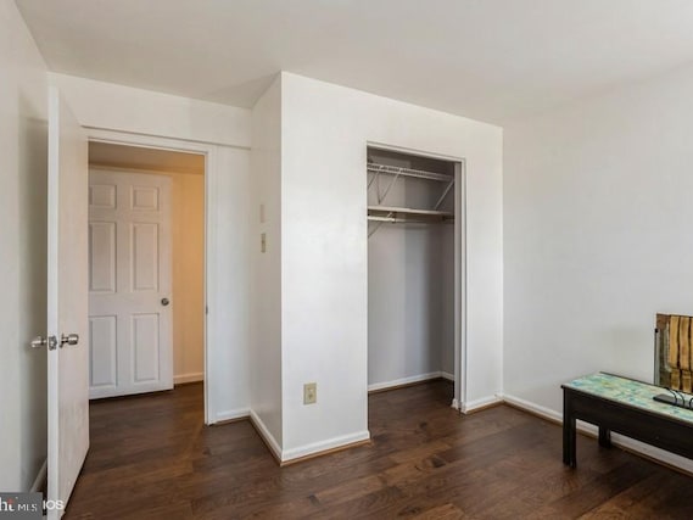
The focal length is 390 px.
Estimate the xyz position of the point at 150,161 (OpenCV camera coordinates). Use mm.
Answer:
(-1674, -843, 3361)

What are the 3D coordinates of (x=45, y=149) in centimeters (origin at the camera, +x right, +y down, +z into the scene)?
(-169, -62, 222)

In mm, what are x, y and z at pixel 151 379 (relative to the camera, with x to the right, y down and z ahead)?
(-1795, 1098, 3627)

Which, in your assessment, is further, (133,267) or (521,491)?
(133,267)

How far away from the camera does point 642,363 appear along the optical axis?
2.42 m

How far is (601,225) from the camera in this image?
8.63 ft

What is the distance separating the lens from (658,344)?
2166 millimetres

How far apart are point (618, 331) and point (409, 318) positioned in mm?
1746

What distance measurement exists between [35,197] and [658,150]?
138 inches

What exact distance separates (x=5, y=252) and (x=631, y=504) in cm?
310

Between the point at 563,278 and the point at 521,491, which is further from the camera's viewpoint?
the point at 563,278

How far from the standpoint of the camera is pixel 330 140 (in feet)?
8.21

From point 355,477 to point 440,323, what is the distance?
2.15 m

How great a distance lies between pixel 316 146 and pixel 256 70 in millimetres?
555

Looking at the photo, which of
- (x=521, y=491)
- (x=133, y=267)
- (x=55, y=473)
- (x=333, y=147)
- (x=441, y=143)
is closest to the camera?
(x=55, y=473)

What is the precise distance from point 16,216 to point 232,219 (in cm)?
135

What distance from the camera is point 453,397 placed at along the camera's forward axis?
3424 mm

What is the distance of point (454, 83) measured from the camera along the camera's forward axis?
2.51 meters

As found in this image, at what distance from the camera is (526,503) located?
1.96 m

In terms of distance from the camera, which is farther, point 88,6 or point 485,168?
point 485,168

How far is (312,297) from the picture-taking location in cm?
244

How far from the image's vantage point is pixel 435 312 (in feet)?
13.2

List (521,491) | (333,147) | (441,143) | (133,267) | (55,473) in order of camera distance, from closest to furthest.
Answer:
(55,473), (521,491), (333,147), (441,143), (133,267)
